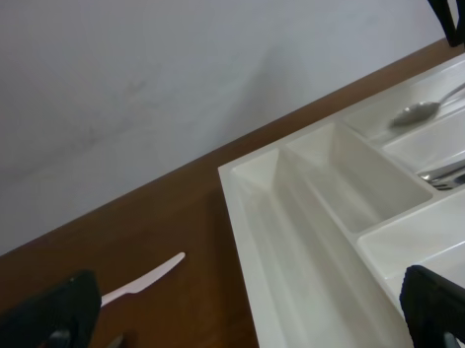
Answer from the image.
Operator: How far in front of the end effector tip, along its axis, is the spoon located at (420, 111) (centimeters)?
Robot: Roughly 36.3 centimeters ahead of the tips.
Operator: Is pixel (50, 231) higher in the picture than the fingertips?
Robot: Yes.
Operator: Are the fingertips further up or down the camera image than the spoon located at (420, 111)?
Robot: The fingertips are further down in the camera image.
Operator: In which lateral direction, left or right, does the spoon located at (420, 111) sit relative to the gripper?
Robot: Easy: right.
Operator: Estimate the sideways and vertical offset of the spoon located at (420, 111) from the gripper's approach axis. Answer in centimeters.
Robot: It's 23.2 centimeters to the right and 4.8 centimeters down.
